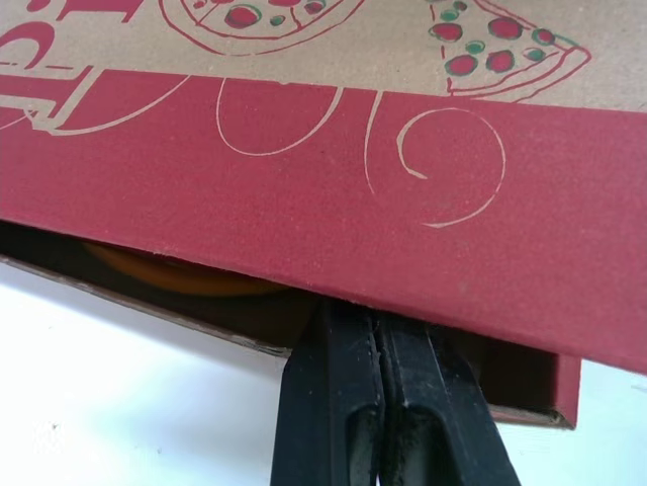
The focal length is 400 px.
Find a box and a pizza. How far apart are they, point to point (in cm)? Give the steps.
Box: pixel (432, 161), depth ≈ 7.8 cm
Pizza: pixel (497, 56), depth ≈ 8.9 cm
Offset across the image ≈ 3.2 cm
Depth offset = 8.9 - 7.8 = 1.1 cm
Straight-line distance = sqrt(offset across the image^2 + depth offset^2) = sqrt(3.2^2 + 1.1^2) = 3.4 cm
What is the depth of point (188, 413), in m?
0.141
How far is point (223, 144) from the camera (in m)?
0.091
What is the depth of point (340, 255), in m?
0.070
